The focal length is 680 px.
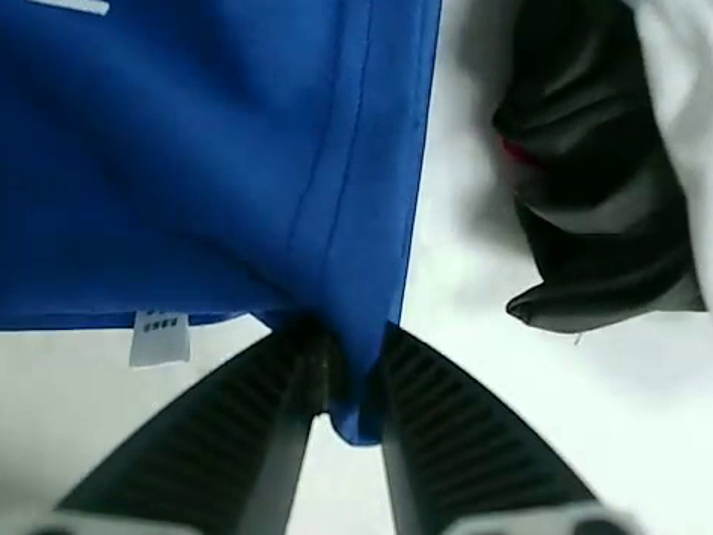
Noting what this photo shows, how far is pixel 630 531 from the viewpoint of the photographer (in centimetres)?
7.8

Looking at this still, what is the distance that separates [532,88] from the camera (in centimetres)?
14.5

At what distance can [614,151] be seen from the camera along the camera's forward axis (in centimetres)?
14.0

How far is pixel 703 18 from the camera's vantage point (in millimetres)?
100

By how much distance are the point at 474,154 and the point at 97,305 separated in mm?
107

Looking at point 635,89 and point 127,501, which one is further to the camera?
point 635,89

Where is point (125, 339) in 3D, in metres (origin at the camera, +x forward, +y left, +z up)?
(0.217, 0.072, -0.022)

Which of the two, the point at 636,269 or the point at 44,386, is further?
the point at 44,386

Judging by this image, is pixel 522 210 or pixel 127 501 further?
pixel 522 210

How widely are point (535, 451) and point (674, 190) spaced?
0.069 metres

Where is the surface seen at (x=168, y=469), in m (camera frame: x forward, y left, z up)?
(0.094, 0.025, -0.027)

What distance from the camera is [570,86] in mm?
138

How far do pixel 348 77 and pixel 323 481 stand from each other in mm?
145

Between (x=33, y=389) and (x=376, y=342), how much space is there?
0.475 feet

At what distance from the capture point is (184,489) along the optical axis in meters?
0.090

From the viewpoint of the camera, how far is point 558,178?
0.152 m

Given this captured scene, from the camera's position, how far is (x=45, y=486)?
246mm

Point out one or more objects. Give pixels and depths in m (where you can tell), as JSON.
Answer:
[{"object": "crumpled black cloth", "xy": [581, 205], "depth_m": 0.146}, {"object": "small white tag", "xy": [160, 338]}]
